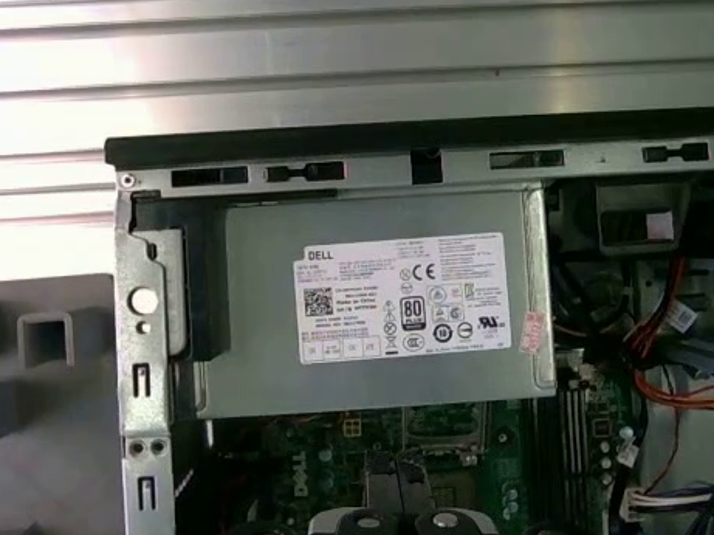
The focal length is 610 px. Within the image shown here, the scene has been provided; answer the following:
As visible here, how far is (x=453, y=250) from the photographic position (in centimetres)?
22.3

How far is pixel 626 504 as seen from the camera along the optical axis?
34.5 centimetres

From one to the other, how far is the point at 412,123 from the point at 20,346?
0.833 ft

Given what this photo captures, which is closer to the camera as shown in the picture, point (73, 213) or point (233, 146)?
point (233, 146)

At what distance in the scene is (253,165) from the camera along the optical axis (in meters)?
0.212

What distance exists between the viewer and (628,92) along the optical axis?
1.250 ft

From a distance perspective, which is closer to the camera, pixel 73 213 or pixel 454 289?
pixel 454 289

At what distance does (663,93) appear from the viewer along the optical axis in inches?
15.01

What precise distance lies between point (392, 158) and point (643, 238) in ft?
0.330

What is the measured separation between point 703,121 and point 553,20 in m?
0.197

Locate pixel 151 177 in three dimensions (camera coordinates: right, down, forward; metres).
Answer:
(-0.072, -0.031, 0.211)

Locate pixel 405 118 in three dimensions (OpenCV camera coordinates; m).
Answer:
(0.030, -0.093, 0.379)

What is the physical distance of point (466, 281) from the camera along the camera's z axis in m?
0.224

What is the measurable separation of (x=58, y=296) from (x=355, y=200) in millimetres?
240

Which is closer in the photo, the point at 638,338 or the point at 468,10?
the point at 638,338

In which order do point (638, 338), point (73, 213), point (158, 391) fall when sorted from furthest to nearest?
point (73, 213) → point (638, 338) → point (158, 391)

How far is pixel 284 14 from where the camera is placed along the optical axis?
0.376 m

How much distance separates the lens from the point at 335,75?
0.378 metres

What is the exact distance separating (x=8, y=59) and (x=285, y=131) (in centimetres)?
26.6

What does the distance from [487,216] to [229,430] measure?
215mm

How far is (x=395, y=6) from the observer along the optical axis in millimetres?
377

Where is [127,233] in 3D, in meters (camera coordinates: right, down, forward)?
(-0.078, -0.012, 0.208)

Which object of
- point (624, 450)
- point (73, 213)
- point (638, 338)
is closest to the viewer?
point (638, 338)
